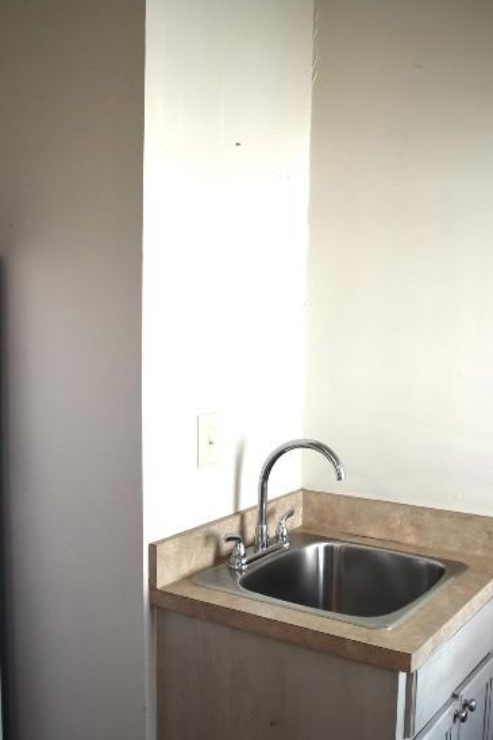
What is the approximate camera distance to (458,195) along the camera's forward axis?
2.08 meters

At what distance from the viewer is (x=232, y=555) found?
1.95 meters

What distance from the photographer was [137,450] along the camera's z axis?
70.6 inches

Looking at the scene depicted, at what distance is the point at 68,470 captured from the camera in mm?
1950

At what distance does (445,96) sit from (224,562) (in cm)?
133

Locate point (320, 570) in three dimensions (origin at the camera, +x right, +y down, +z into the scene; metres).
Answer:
(0.20, 0.55, 2.18)

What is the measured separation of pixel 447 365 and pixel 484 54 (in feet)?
2.61

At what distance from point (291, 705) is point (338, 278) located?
1155mm

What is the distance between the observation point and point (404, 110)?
215cm

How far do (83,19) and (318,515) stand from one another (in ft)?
4.70

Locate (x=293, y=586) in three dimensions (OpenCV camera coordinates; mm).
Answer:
(125, 573, 2117)

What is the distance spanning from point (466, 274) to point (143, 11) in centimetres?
101

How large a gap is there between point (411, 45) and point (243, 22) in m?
0.46

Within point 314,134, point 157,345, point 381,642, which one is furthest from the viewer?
point 314,134

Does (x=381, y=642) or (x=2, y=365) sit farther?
(x=2, y=365)

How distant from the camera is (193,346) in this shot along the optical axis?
1918 mm

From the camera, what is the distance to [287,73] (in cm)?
220

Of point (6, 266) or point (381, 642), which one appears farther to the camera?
point (6, 266)

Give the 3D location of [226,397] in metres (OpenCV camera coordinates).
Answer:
(-0.05, 0.07, 2.04)

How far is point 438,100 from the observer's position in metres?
2.10

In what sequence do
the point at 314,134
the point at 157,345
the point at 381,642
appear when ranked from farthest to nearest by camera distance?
the point at 314,134 → the point at 157,345 → the point at 381,642

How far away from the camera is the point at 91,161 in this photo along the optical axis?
184 centimetres
